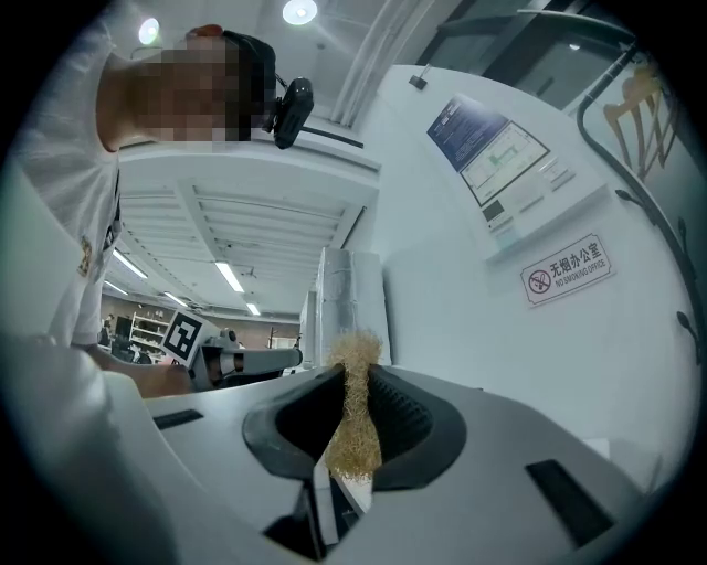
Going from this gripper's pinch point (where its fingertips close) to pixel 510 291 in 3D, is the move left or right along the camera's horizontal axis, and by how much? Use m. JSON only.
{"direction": "right", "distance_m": 0.474}

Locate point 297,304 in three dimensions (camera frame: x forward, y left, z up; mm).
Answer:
(4867, 1763, -630)

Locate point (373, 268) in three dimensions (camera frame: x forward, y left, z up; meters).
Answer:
(1.002, -0.109, 0.088)

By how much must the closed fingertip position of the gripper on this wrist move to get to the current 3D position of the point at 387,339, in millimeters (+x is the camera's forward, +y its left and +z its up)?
(733, -170, -241)

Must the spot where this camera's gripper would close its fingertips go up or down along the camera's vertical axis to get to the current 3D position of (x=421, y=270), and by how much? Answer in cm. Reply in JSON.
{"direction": "up", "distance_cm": 11.4}

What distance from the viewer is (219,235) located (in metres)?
2.039

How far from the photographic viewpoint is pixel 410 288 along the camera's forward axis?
33.32 inches

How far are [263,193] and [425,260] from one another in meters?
1.797

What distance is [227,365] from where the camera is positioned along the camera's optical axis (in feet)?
0.539

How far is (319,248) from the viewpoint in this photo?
8.382ft

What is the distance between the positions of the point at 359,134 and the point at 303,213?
1.915 metres

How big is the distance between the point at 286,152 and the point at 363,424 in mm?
1676

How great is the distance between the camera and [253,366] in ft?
0.575

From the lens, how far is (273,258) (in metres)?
2.719

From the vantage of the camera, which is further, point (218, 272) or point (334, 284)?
point (218, 272)

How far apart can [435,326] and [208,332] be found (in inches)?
28.74

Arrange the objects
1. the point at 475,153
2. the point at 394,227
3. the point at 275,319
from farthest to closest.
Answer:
the point at 275,319 > the point at 394,227 > the point at 475,153

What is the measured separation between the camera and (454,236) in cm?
61.6

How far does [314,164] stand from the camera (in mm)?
1169

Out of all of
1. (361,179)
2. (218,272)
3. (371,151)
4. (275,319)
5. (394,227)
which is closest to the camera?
(394,227)

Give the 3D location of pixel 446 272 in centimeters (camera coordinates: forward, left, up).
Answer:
(64.2, -37.7, 4.7)

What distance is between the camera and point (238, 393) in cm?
6.1

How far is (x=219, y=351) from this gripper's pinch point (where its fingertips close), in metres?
0.177

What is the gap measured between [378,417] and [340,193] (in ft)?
5.143

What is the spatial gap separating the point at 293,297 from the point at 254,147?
374.0cm

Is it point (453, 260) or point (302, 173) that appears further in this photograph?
point (302, 173)

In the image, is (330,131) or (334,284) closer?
(334,284)
